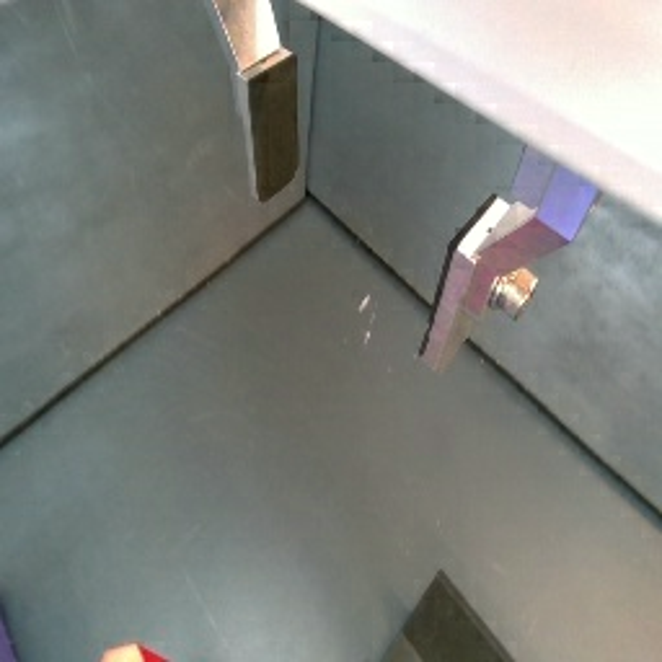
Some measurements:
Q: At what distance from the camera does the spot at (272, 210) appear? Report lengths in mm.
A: 416 mm.
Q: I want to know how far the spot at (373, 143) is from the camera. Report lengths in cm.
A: 39.5 cm.
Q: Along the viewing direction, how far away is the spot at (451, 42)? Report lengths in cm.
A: 7.0 cm.
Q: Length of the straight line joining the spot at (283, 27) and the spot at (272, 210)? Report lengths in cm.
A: 13.4 cm.
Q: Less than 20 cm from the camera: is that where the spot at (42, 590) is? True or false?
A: False.
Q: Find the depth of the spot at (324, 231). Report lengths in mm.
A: 422 mm.
